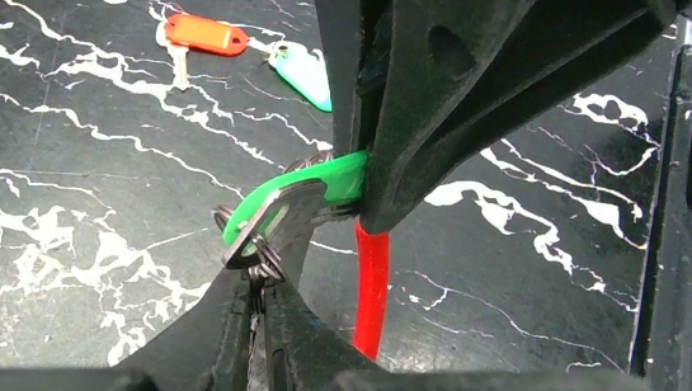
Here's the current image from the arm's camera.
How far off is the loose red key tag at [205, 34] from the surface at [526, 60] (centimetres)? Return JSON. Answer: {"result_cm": 24.8}
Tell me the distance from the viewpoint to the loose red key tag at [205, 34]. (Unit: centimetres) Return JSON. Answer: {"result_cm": 31.5}
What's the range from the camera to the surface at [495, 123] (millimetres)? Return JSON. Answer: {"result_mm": 124}
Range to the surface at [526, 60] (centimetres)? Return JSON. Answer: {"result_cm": 10.7}
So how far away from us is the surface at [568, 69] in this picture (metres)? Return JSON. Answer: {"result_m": 0.117}
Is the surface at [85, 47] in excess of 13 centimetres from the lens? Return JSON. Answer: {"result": true}
